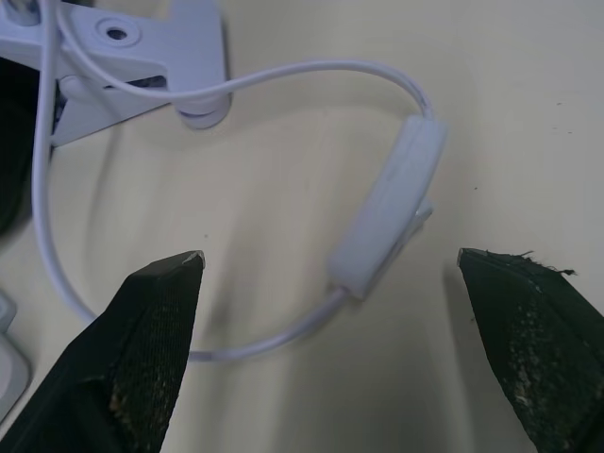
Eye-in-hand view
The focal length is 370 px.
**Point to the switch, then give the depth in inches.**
(390, 207), 4.4 in

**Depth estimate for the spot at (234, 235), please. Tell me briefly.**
About 5.9 in.

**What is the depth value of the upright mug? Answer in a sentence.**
This photo doesn't show any upright mug.

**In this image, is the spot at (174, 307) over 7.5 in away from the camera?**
No.

